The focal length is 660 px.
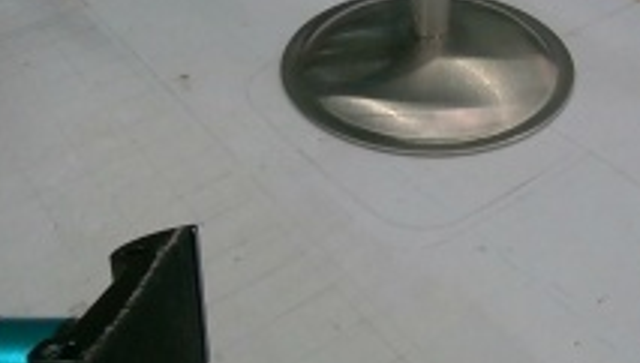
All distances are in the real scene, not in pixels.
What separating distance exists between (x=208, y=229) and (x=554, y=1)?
0.249 meters

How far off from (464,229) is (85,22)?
0.260 m

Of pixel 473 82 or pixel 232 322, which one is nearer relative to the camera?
pixel 232 322

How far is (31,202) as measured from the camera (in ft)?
0.929

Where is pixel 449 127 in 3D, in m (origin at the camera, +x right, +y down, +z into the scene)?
(0.059, -0.024, 0.297)

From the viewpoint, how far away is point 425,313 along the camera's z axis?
8.92 inches

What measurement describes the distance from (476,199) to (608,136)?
76mm

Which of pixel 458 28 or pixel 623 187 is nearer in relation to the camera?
pixel 623 187

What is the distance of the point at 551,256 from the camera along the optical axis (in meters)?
0.242

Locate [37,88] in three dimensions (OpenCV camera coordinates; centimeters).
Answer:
(-14.3, -4.6, 34.6)

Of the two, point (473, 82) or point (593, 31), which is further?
point (593, 31)

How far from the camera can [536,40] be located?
0.343 m

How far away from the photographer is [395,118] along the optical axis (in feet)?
0.995

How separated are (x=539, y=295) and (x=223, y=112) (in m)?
0.172

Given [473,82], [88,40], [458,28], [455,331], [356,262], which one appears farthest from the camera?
[88,40]

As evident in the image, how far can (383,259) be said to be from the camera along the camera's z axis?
247 millimetres

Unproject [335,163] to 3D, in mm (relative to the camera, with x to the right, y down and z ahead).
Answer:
(7, -7, 289)

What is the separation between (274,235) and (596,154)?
0.477 feet

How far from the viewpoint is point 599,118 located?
301 millimetres

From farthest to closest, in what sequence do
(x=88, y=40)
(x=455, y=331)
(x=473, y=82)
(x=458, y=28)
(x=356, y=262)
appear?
(x=88, y=40), (x=458, y=28), (x=473, y=82), (x=356, y=262), (x=455, y=331)

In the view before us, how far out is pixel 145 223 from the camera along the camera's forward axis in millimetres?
270

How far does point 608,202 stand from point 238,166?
0.516ft

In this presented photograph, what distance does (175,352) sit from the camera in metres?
0.087
